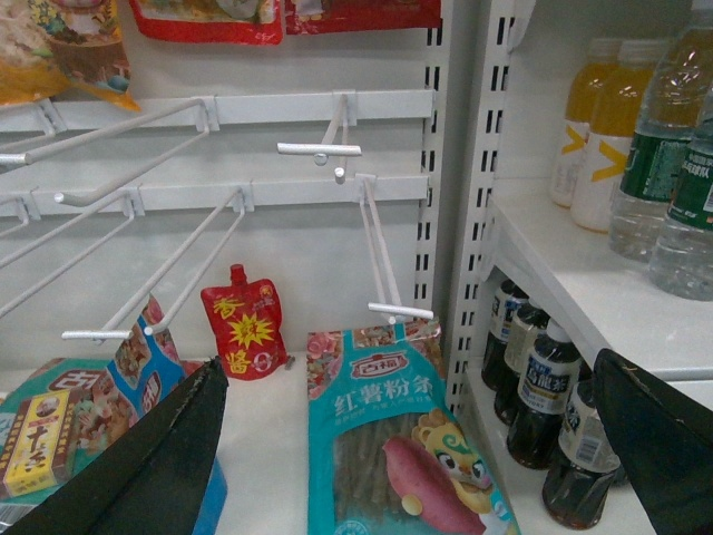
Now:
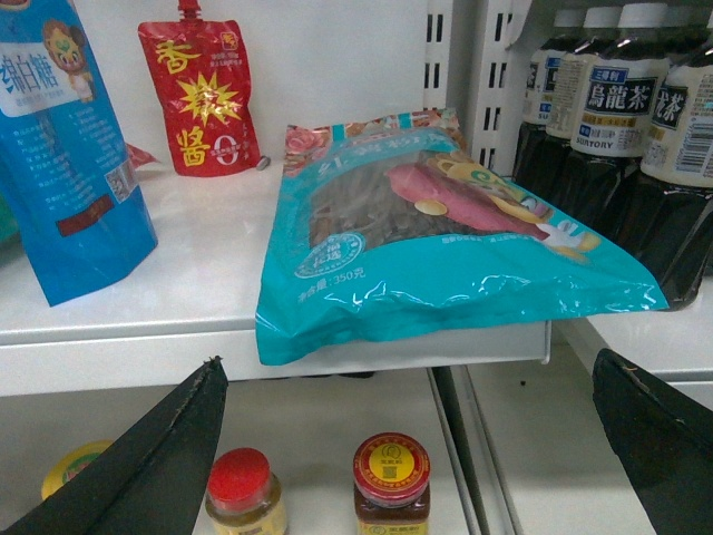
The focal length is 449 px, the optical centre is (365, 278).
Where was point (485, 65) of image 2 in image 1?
[461, 285]
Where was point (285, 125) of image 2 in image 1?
[307, 330]
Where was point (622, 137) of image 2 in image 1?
[549, 404]
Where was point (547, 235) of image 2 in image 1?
[484, 528]
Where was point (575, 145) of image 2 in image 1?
[520, 394]
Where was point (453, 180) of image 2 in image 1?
[429, 457]
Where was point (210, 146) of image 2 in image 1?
[250, 361]
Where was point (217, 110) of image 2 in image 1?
[257, 337]
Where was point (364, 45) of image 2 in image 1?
[368, 276]
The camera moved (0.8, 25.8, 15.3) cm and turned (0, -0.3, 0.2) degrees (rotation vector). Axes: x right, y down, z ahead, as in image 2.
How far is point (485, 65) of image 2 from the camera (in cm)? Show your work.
Match in image 1: (461, 285)
Lens distortion: small
Without the rotation = (461, 285) rotated by (0, 0.3, -0.2) degrees = (463, 285)
Shift in y = 285 - 65 = 220 px
Pixels from centre = 285 - 278 = 7 px
Depth = (focal length × move down - pixels from centre × move ahead) / shift = (449 × 25.8 - 7 × 15.3) / 220 = (11584.2 - 107.1) / 220 = 11477.1 / 220 = 52.2 cm
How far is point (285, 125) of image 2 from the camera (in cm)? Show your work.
Match in image 1: (307, 330)
Lens distortion: small
Without the rotation = (307, 330) rotated by (0, 0.3, -0.2) degrees = (310, 330)
Shift in y = 330 - 125 = 205 px
Pixels from centre = 330 - 278 = 52 px
Depth = (focal length × move down - pixels from centre × move ahead) / shift = (449 × 25.8 - 52 × 15.3) / 205 = (11584.2 - 795.6) / 205 = 10788.6 / 205 = 52.6 cm
